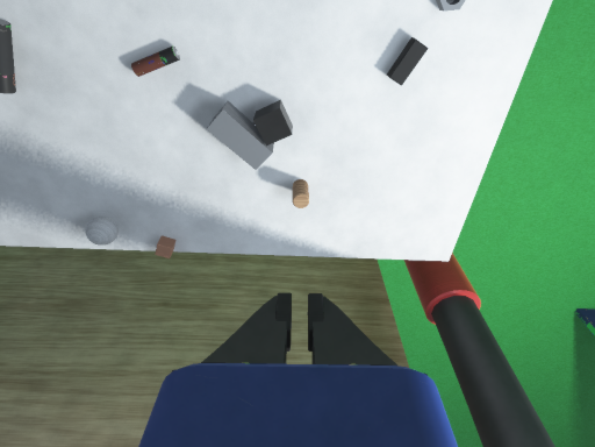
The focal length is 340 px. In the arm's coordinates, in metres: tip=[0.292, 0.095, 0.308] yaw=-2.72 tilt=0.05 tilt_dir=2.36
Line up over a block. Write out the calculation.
Block: at (239, 135)
Going straight down, the gripper lands at: (297, 111)
Gap right in the picture ≈ -0.064 m
Gap up in the picture ≈ -0.016 m
Picture right, in the arm's axes = (cos(yaw), sin(yaw)) = (cos(-2.72), sin(-2.72)) = (-0.912, -0.409)
Picture up, in the arm's axes = (-sin(yaw), cos(yaw)) = (0.409, -0.912)
Move = gap right × picture right + gap up × picture up = -0.064 × (-0.912, -0.409) + (-0.016) × (0.409, -0.912) = (0.052, 0.041) m
New position = tip + move = (0.292, 0.095) + (0.052, 0.041) = (0.344, 0.136) m
Distance to move = √(0.052² + 0.041²) = 0.066 m
Lined up before moving (within 0.02 m)? 0.066 ≥ 0.02, so no
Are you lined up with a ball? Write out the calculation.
Ball: at (101, 231)
Going straight down, the gripper lands at: (297, 111)
Gap right in the picture ≈ -0.261 m
Gap up in the picture ≈ -0.147 m
Picture right, in the arm's axes = (cos(yaw), sin(yaw)) = (cos(-2.72), sin(-2.72)) = (-0.912, -0.409)
Picture up, in the arm's axes = (-sin(yaw), cos(yaw)) = (0.409, -0.912)
Move = gap right × picture right + gap up × picture up = -0.261 × (-0.912, -0.409) + (-0.147) × (0.409, -0.912) = (0.178, 0.241) m
New position = tip + move = (0.292, 0.095) + (0.178, 0.241) = (0.470, 0.336) m
Distance to move = √(0.178² + 0.241²) = 0.300 m
Lined up (within 0.02 m)? 0.300 ≥ 0.02, so no
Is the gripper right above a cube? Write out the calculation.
Cube: at (273, 122)
Going straight down, the gripper lands at: (297, 111)
Gap right in the picture ≈ -0.026 m
Gap up in the picture ≈ -0.002 m
Picture right, in the arm's axes = (cos(yaw), sin(yaw)) = (cos(-2.72), sin(-2.72)) = (-0.912, -0.409)
Picture up, in the arm's axes = (-sin(yaw), cos(yaw)) = (0.409, -0.912)
Move = gap right × picture right + gap up × picture up = -0.026 × (-0.912, -0.409) + (-0.002) × (0.409, -0.912) = (0.023, 0.012) m
New position = tip + move = (0.292, 0.095) + (0.023, 0.012) = (0.315, 0.107) m
Distance to move = √(0.023² + 0.012²) = 0.026 m
Lined up (within 0.02 m)? 0.026 ≥ 0.02, so no
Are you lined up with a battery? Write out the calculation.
Battery: at (156, 61)
Going straight down, the gripper lands at: (297, 111)
Gap right in the picture ≈ -0.147 m
Gap up in the picture ≈ 0.057 m
Picture right, in the arm's axes = (cos(yaw), sin(yaw)) = (cos(-2.72), sin(-2.72)) = (-0.912, -0.409)
Picture up, in the arm's axes = (-sin(yaw), cos(yaw)) = (0.409, -0.912)
Move = gap right × picture right + gap up × picture up = -0.147 × (-0.912, -0.409) + 0.057 × (0.409, -0.912) = (0.157, 0.008) m
New position = tip + move = (0.292, 0.095) + (0.157, 0.008) = (0.449, 0.103) m
Distance to move = √(0.157² + 0.008²) = 0.157 m
Lined up (within 0.02 m)? 0.157 ≥ 0.02, so no
